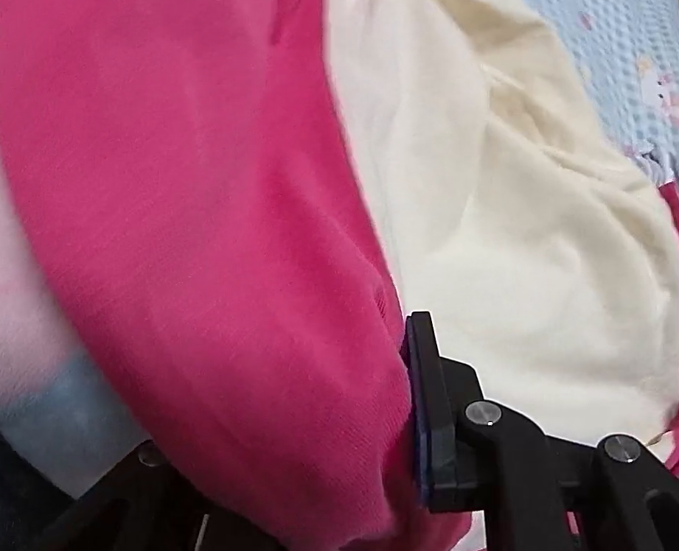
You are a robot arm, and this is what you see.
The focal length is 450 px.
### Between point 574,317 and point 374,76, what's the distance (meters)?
0.142 m

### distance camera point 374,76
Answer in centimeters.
16.7 cm

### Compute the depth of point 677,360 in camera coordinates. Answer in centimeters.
23.1 cm

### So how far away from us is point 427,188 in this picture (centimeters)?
17.5 cm

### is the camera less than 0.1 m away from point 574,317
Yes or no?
No

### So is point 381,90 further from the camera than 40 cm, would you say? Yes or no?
No

